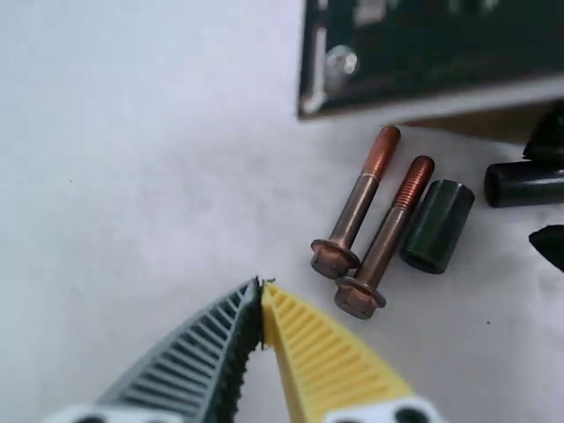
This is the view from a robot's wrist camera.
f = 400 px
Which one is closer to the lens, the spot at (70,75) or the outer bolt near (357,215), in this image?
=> The outer bolt near (357,215) is nearer.
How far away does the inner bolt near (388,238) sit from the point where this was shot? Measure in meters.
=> Depth: 0.155 m.
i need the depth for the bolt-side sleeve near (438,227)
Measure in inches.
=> 5.7 in or so.
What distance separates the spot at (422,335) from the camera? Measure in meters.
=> Somewhere near 0.149 m.
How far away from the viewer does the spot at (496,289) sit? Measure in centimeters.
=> That's 15.1 cm.
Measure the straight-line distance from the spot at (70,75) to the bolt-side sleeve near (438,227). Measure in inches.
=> About 8.3 in.
